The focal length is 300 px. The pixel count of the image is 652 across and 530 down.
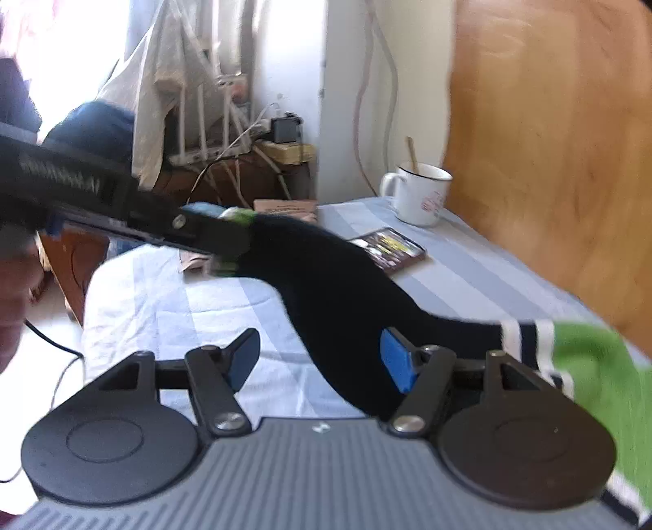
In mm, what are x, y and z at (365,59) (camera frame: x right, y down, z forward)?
(97, -470, 581)

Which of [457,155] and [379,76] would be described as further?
[379,76]

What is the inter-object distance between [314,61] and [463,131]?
0.36 m

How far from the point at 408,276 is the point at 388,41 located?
1.738 ft

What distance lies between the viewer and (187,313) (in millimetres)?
264

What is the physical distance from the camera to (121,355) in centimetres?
21.6

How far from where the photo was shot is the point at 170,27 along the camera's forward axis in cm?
50.9

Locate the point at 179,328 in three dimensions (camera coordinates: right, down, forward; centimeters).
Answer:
(-12.9, 5.7, 24.9)

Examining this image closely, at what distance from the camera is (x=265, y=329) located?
25.3 cm

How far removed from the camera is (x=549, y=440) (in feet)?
0.14

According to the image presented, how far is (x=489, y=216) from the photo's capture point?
1.397 feet

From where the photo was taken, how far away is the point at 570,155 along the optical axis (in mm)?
278

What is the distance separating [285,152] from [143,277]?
425 mm

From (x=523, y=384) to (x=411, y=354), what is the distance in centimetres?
3.8

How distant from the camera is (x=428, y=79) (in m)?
0.47

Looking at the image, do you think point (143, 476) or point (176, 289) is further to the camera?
point (176, 289)

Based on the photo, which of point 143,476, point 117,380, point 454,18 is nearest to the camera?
point 143,476

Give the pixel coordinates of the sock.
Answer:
(326, 285)
